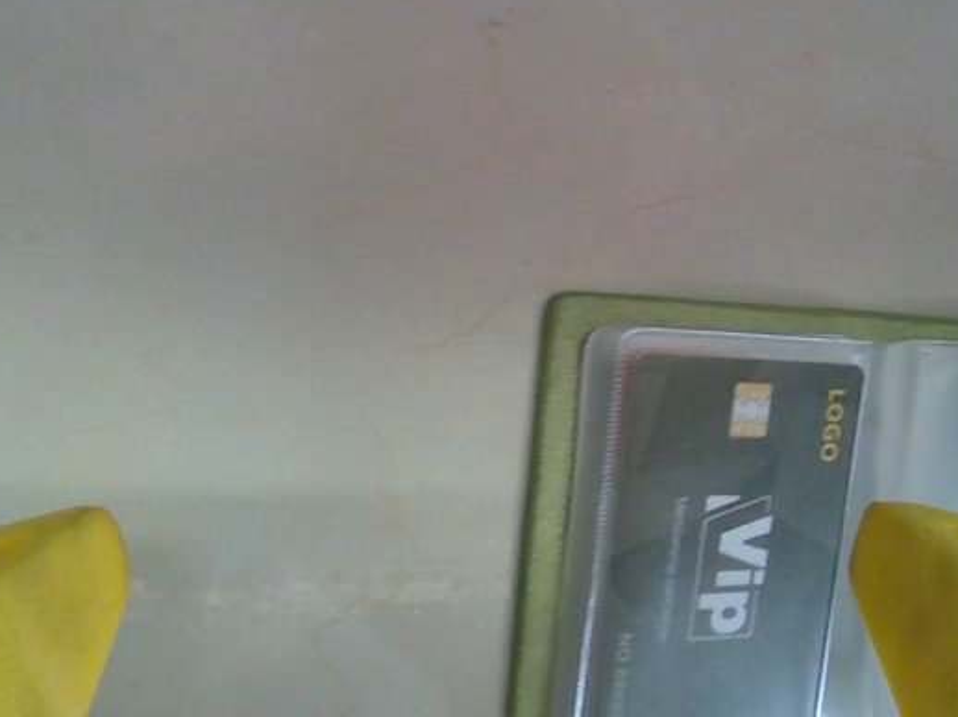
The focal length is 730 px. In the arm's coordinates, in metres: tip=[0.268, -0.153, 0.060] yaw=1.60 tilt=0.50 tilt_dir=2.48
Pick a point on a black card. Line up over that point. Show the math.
Black card: pixel (724, 533)
Where the gripper would land: (406, 443)
Gap right in the picture ≈ 0.064 m
Gap up in the picture ≈ -0.023 m
Picture right, in the arm's axes = (cos(yaw), sin(yaw)) = (cos(1.60), sin(1.60)) = (-0.029, 1.000)
Picture up, in the arm's axes = (-sin(yaw), cos(yaw)) = (-1.000, -0.029)
Move = gap right · picture right + gap up · picture up = 0.064 · (-0.029, 1.000) + (-0.023) · (-1.000, -0.029) = (0.021, 0.065) m
Goal = tip + move = (0.268, -0.153) + (0.021, 0.065) = (0.289, -0.088) m
Distance to move = √(0.021² + 0.065²) = 0.068 m
Lined up before moving (within 0.02 m)? 0.068 ≥ 0.02, so no
